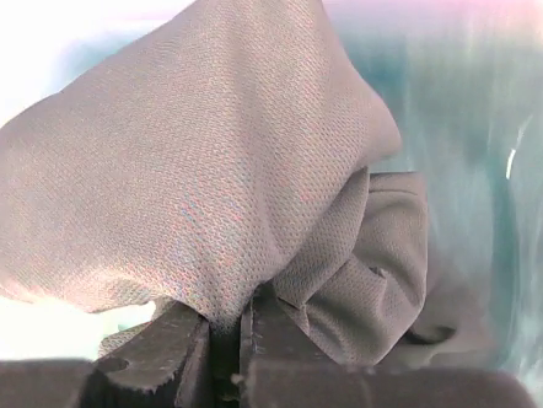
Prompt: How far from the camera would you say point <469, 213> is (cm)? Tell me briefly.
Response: Looks like 33.6 centimetres.

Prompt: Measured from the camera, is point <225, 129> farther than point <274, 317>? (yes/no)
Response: yes

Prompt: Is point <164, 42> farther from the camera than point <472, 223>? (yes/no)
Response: no

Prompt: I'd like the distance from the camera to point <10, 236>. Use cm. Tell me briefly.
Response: The camera is 14.3 centimetres from point <10, 236>.

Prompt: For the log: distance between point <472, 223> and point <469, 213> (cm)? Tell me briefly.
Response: That's roughly 0.7 centimetres.

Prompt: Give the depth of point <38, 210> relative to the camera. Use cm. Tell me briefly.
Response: Depth: 13.8 centimetres.

